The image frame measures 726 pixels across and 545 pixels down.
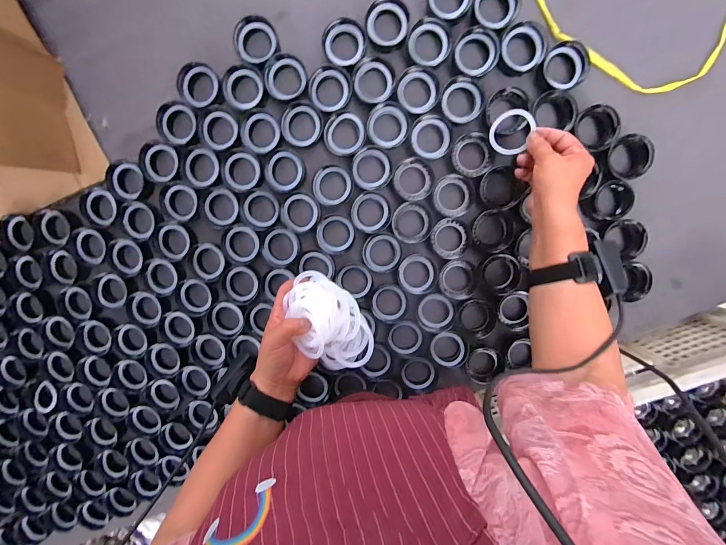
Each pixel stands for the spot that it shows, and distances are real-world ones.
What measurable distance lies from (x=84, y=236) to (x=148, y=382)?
0.308 meters

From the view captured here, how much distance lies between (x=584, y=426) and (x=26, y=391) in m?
1.005

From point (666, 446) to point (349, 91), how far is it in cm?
97.7

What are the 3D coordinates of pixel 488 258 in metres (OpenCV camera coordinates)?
(0.217, -0.023, 0.564)

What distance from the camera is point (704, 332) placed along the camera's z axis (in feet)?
1.926

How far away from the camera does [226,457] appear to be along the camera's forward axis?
0.376 meters

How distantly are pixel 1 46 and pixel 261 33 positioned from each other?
363 millimetres

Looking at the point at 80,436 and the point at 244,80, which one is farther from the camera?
the point at 80,436

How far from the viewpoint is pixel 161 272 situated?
2.023 ft

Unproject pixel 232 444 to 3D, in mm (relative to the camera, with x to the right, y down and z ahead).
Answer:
(-153, 201, 381)

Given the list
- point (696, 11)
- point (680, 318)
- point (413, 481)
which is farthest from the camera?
point (680, 318)

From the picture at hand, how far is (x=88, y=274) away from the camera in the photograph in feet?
2.100

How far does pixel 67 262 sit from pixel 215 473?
0.568 metres

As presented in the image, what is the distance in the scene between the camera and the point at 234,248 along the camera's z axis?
1.986 feet

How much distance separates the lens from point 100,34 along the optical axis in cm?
56.7

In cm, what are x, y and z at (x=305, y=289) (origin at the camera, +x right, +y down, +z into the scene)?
(-6.7, 2.0, 38.6)

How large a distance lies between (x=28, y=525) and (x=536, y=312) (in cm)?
116.2

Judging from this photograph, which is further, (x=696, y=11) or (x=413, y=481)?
(x=696, y=11)

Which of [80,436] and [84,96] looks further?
[80,436]

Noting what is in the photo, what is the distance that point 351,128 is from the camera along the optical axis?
55.4cm

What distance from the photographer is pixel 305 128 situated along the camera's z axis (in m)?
0.548

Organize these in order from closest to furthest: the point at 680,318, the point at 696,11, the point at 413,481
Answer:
the point at 413,481 < the point at 696,11 < the point at 680,318

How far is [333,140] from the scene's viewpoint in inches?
21.01
